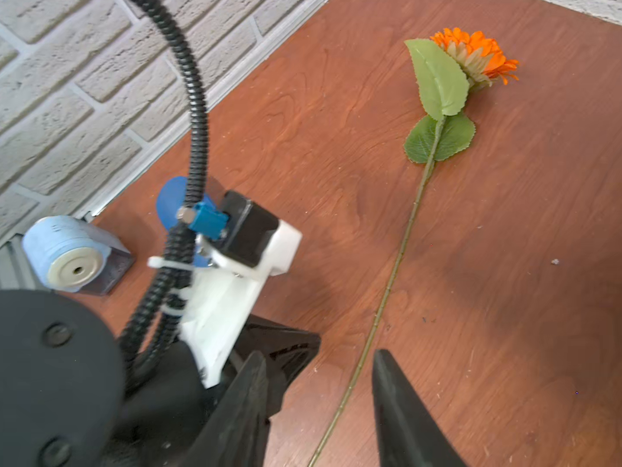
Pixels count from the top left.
To push the orange daisy near 477,54 away from the blue-white roll near 68,253, which side of the orange daisy near 477,54 does my hand go on, left or right, from the camera's view? Left.
If image x increased to the left instead, would the x of the blue-white roll near 68,253 minus the x of the orange daisy near 477,54 be negative or positive? Positive.
